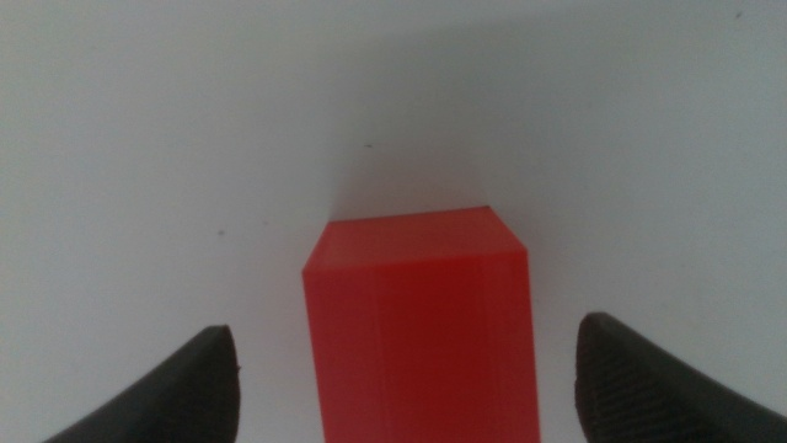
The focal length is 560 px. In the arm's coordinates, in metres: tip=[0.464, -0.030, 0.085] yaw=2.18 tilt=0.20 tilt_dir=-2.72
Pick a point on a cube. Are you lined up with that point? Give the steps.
Cube: at (421, 323)
Going straight down, the gripper lands at: (407, 341)
Error right in the image ≈ 0.003 m
Error up in the image ≈ 0.005 m
Image right, in the arm's axes = (cos(yaw), sin(yaw)) = (cos(2.18), sin(2.18)) = (-0.572, 0.820)
Image up, in the arm's axes = (-sin(yaw), cos(yaw)) = (-0.820, -0.572)
Move = error right × image right + error up × image up = 0.003 × (-0.572, 0.820) + 0.005 × (-0.820, -0.572) = (-0.006, 0.000) m
Goal = tip + move = (0.464, -0.030) + (-0.006, 0.000) = (0.458, -0.030) m
Length of the move = √((-0.006)² + 0.000²) = 0.006 m
Lined up (within 0.02 m)? 0.006 < 0.02, so yes
